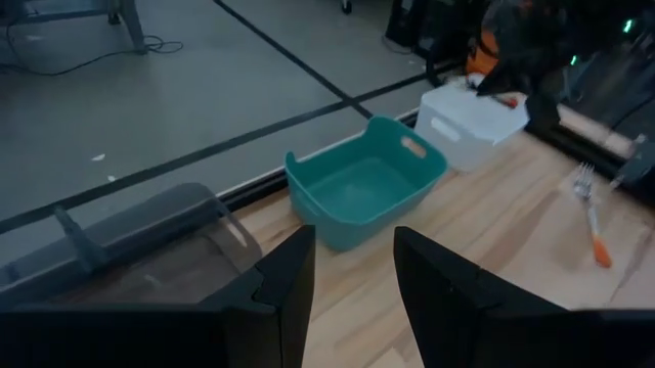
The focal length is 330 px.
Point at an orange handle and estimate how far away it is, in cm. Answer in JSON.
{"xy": [601, 255], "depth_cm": 47.0}
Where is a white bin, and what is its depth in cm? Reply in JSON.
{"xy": [467, 123], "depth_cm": 53.6}
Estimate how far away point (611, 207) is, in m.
0.546
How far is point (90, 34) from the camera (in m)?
2.378
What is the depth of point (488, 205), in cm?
51.3
